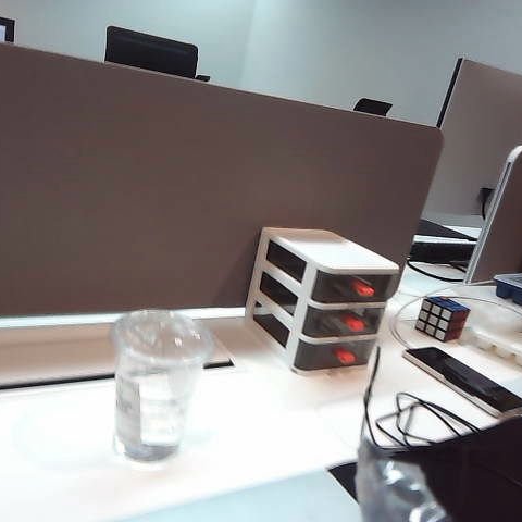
Need the cup's length. 13.8 centimetres
width of the cup? 7.1 centimetres
Which is nearer in depth, the cup or the phone? the cup
